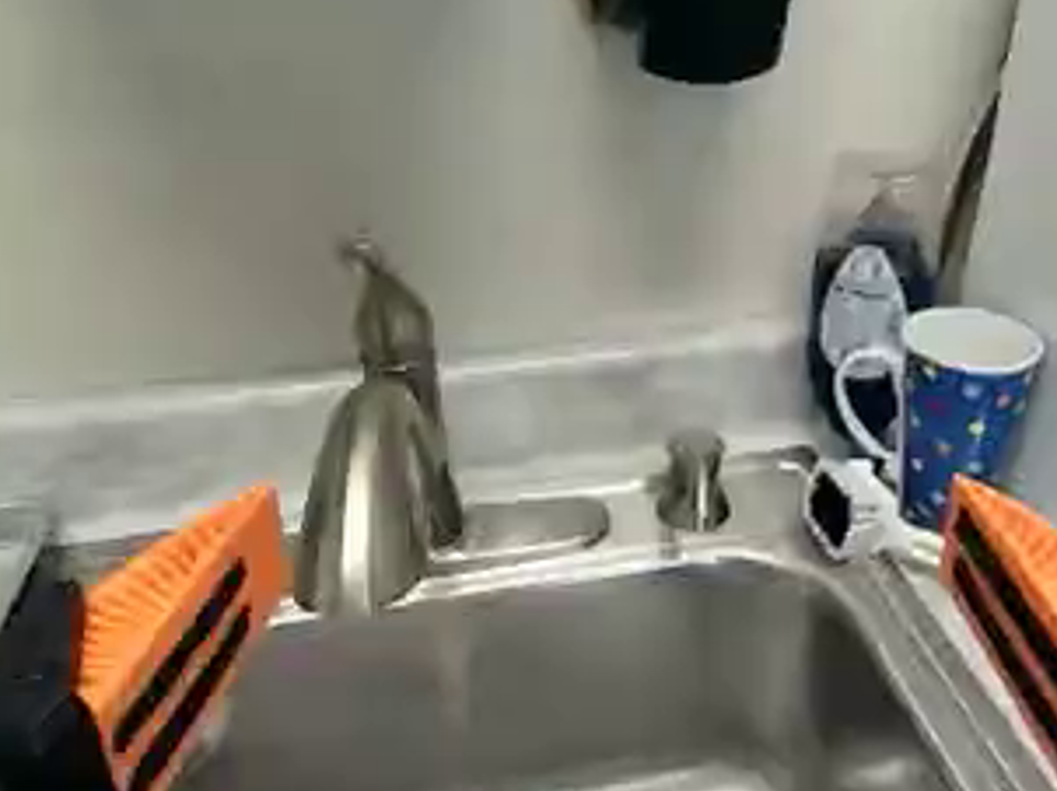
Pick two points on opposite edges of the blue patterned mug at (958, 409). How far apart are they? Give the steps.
Real size ≈ 11.2 cm
Opposite edges: (899, 331), (1000, 465)
Size in the image = √((1000 - 899)² + (465 - 331)²) = 168 px
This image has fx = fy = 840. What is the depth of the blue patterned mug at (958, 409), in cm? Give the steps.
Depth = focal length × real size / size in the image = 840 × 11.2 / 168 = 56.0 cm
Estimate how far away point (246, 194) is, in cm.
56.4
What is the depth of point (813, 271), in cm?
64.8
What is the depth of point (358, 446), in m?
0.354
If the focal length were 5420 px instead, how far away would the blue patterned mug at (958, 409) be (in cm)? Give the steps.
Depth = focal length × real size / size in the image = 5420 × 11.2 / 168 = 361.3 cm
